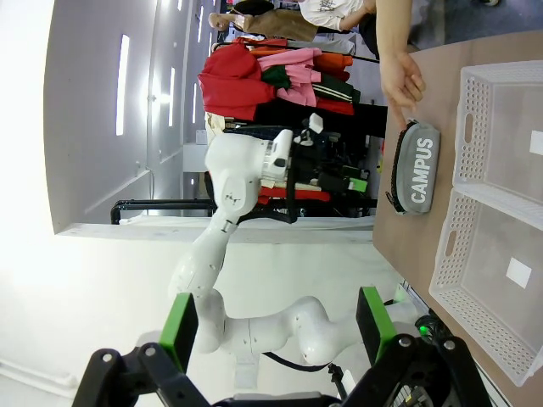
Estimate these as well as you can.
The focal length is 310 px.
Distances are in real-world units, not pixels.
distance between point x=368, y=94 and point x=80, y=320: 312.4 centimetres
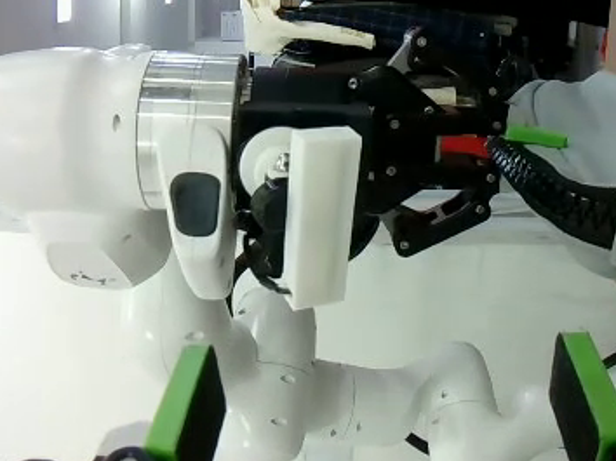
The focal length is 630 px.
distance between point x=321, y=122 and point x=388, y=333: 176.9 centimetres
